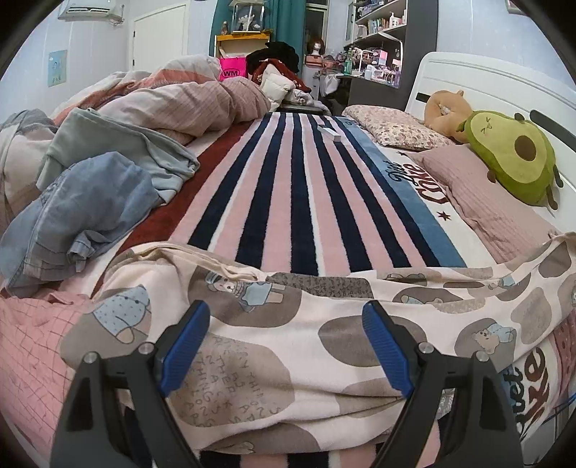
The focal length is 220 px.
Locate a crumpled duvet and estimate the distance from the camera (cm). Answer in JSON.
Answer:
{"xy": [180, 101], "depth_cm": 47.0}

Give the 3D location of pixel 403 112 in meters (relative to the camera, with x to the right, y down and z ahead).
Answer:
(0.712, -0.787, 1.032)

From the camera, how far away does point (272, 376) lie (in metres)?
0.136

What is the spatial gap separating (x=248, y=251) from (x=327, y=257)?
0.099 metres

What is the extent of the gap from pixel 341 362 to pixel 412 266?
194mm

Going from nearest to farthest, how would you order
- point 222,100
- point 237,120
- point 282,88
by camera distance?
point 222,100, point 237,120, point 282,88

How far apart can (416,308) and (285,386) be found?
17.3 centimetres

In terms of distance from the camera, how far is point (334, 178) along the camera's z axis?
1.519 feet

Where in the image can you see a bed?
(478, 83)

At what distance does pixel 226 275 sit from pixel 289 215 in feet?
0.548

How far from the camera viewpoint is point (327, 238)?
0.307 metres

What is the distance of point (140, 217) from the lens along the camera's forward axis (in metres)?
0.300

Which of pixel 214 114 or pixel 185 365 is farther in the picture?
pixel 214 114

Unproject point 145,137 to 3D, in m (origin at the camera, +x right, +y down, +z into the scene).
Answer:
(-0.270, -0.202, 0.328)

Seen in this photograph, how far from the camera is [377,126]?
0.762m

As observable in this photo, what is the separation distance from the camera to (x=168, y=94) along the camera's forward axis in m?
0.440

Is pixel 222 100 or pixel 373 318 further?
pixel 222 100

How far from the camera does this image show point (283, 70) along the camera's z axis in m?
1.443

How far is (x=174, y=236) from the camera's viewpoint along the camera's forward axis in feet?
0.930

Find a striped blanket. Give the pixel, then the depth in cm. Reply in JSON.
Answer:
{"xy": [288, 187], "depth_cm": 41.3}

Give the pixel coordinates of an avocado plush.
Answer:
(511,155)
